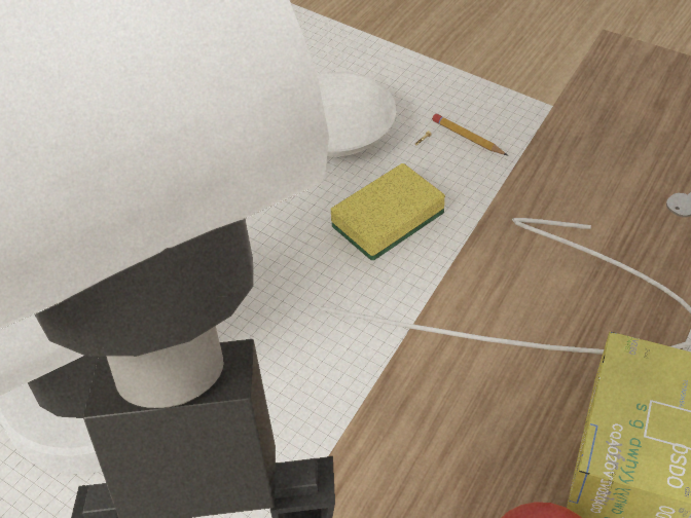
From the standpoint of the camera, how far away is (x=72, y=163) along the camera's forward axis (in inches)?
10.34

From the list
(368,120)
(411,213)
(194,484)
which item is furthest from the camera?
(368,120)

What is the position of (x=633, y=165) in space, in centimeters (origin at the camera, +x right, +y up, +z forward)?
(27.3, 8.8, 90.1)

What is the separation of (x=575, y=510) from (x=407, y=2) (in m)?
2.072

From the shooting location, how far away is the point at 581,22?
2.477 metres

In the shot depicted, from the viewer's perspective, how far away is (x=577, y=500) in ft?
2.150

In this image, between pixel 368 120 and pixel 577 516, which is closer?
pixel 577 516

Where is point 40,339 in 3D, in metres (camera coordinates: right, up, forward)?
(-0.190, -0.050, 0.610)

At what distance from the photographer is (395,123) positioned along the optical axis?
37.41 inches

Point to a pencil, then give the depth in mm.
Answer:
(467, 134), 927 mm

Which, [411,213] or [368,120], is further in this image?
[368,120]

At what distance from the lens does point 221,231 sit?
1.043ft

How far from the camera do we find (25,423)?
27.68 inches

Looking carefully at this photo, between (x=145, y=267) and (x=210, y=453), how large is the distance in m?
0.103

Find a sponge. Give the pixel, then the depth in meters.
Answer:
(388, 211), 0.841 meters

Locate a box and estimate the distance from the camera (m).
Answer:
[643, 432], 0.644 m

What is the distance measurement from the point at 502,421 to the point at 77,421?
313 millimetres

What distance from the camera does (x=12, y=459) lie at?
0.724 meters

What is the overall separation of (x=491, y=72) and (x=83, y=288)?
2.154 m

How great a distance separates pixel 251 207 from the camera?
0.310m
